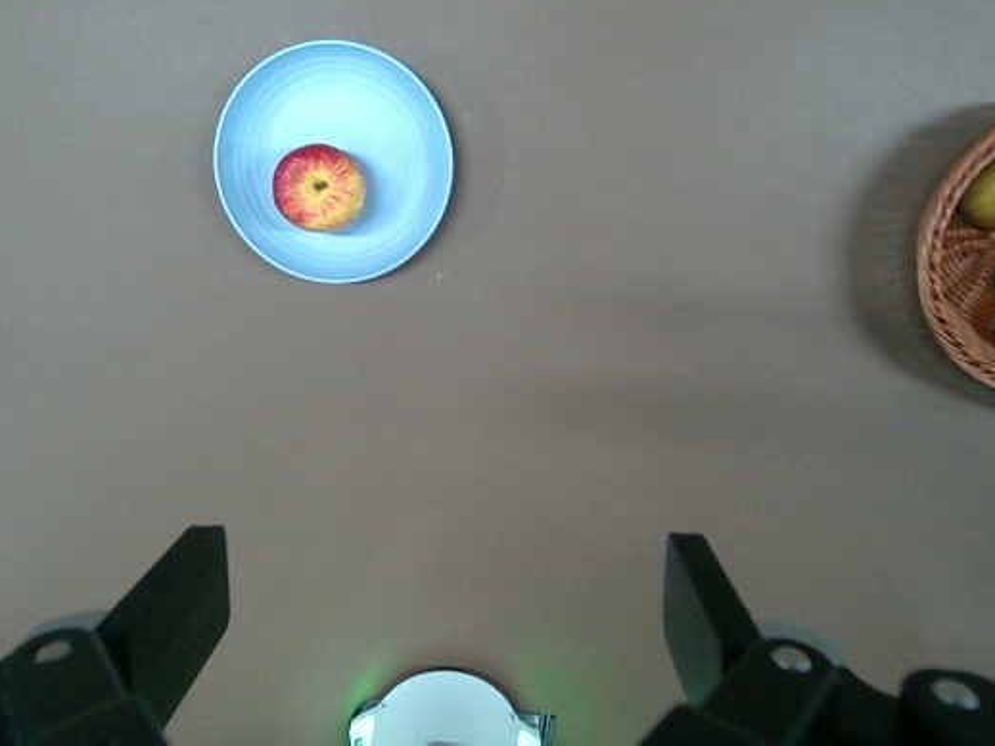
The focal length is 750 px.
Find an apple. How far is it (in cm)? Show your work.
Pixel: (321, 179)
Opposite edges: (273, 187), (365, 187)
Size in the image = 365 - 273 = 92 px
Actual size: about 7.1 cm
Depth = focal length * actual size / size in the image = 750 * 7.1 / 92 = 57.9 cm
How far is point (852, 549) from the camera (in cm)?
70.0
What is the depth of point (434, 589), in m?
0.71
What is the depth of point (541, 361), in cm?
66.8
